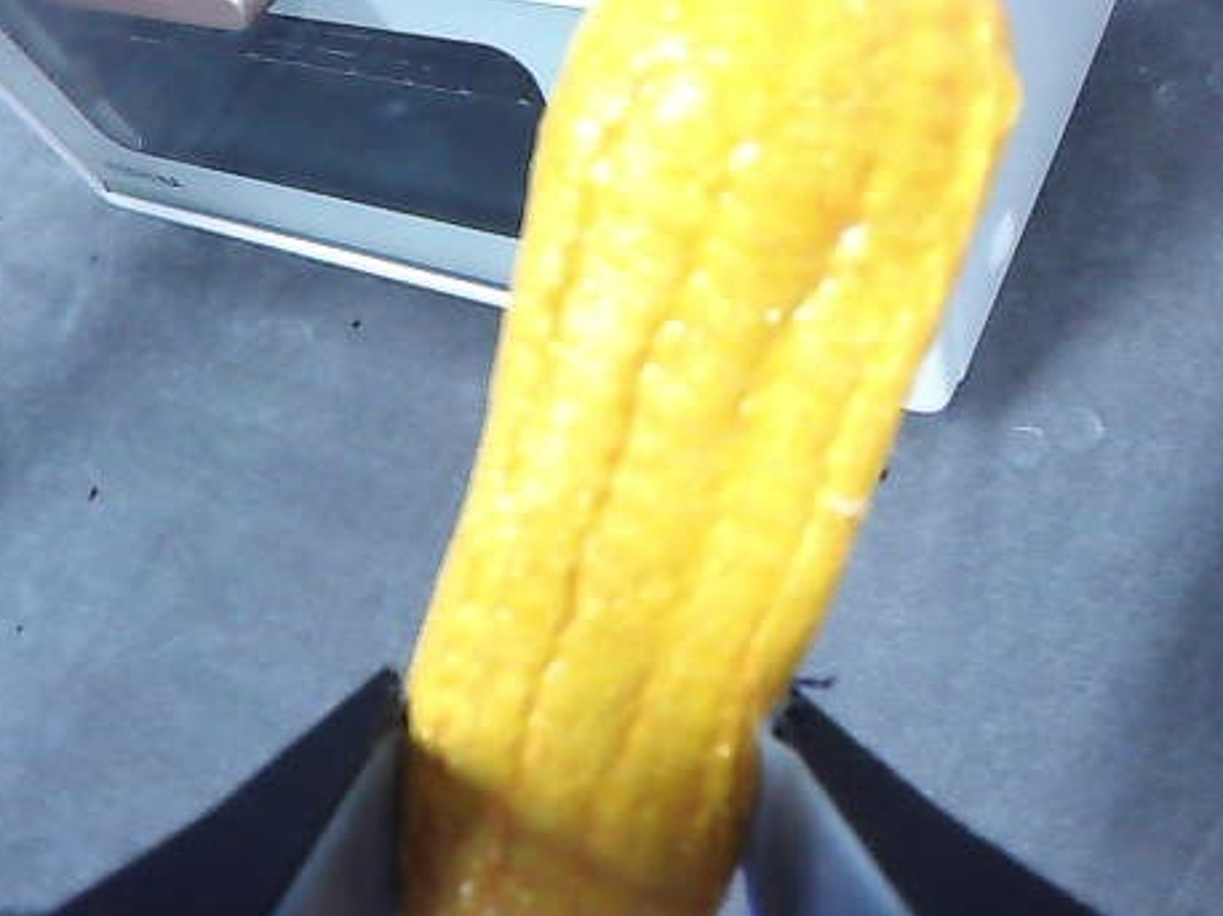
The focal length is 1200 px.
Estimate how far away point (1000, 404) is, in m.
0.384
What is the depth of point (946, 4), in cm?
10.0
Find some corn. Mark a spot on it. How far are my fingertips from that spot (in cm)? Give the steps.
Where the fingertips would meet: pixel (578, 698), depth: about 13.4 cm
Corn: pixel (786, 97), depth: about 9.5 cm
Ahead = object depth - fingertip depth = 9.5 - 13.4 = -3.9 cm
Right of the fingertips: about 1.6 cm
Down from the fingertips: about -5.5 cm
Straight-line distance = sqrt(ahead^2 + right^2 + down^2) = sqrt((-3.9)^2 + 1.6^2 + (-5.5)^2) = 6.9 cm
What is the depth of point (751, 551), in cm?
10.5
